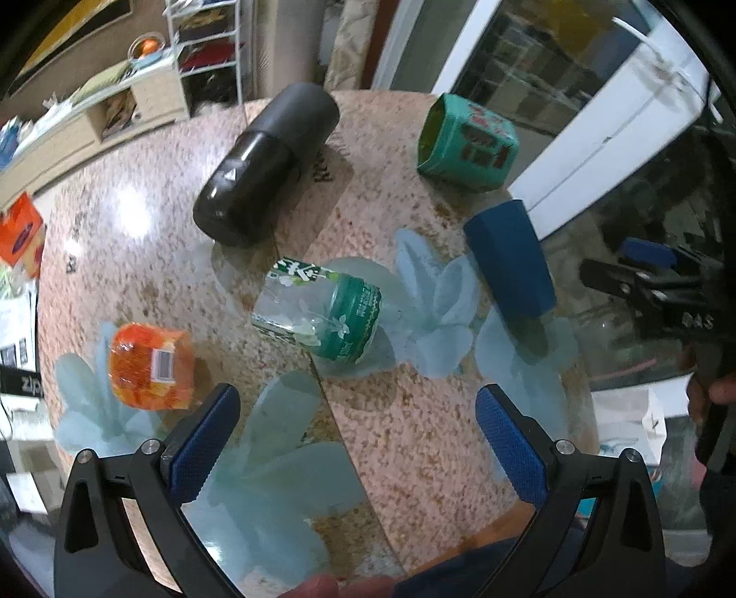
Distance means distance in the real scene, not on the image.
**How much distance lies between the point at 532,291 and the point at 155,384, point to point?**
Just about 13 inches.

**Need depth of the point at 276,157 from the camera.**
Estimated at 8 inches.

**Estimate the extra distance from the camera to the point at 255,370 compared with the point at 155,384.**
Something like 3 inches.

